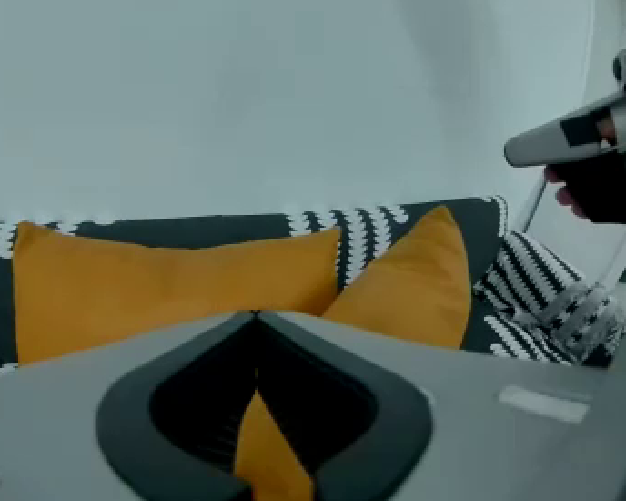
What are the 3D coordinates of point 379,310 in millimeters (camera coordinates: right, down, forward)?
(69, 63, 295)

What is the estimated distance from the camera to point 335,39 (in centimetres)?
41.5

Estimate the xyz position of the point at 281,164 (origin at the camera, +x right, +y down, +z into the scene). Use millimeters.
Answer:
(-61, -169, 525)

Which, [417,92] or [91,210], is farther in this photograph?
[417,92]

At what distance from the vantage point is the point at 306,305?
0.363 meters

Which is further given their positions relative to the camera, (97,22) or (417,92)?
(417,92)

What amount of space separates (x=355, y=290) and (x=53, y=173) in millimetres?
546

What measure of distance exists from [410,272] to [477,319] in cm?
59.3

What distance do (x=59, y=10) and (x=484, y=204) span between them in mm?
1141

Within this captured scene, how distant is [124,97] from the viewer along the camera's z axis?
338mm

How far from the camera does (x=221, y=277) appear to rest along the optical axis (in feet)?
1.158

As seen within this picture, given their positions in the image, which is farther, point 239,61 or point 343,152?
point 343,152

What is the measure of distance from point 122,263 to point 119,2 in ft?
1.347

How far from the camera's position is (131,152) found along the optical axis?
39.7cm

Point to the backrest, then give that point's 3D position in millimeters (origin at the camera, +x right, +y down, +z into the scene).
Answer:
[228, 230], at (-162, -35, 513)

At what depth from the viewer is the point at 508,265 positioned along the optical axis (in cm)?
85.1

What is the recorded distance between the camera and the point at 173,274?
346mm

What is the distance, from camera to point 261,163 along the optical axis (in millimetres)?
506
